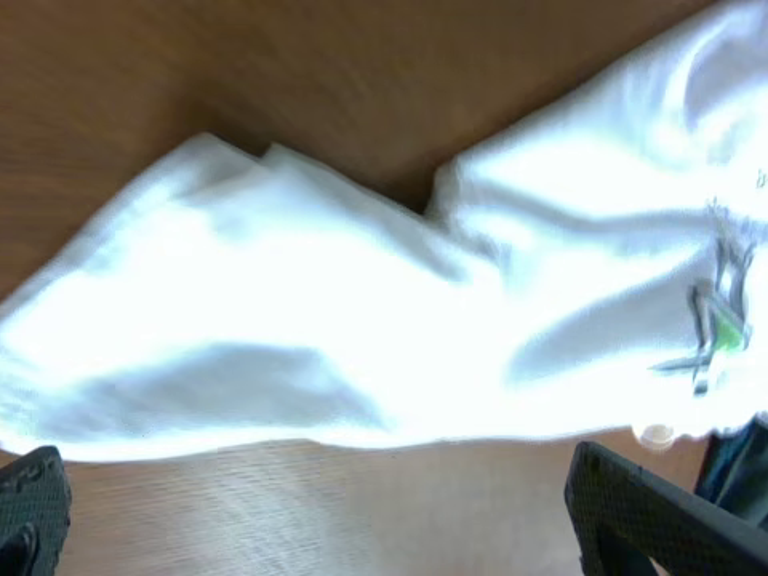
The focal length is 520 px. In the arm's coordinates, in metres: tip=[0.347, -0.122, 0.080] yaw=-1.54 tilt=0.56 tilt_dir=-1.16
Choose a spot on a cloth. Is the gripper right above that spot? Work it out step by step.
Cloth: at (258, 309)
Going straight down, the gripper lands at: (178, 329)
Offset right in the picture ≈ 0.027 m
Offset up in the picture ≈ 0.004 m
Picture right, in the arm's axes = (cos(yaw), sin(yaw)) = (cos(-1.54), sin(-1.54)) = (0.031, -1.000)
Picture up, in the arm's axes = (-sin(yaw), cos(yaw)) = (1.000, 0.031)
Move = offset right × picture right + offset up × picture up = 0.027 × (0.031, -1.000) + 0.004 × (1.000, 0.031) = (0.005, -0.027) m
Target = tip + move = (0.347, -0.122) + (0.005, -0.027) = (0.352, -0.149) m
Distance to move = √(0.005² + (-0.027)²) = 0.027 m
Lined up (within 0.02 m)? 0.027 ≥ 0.02, so no
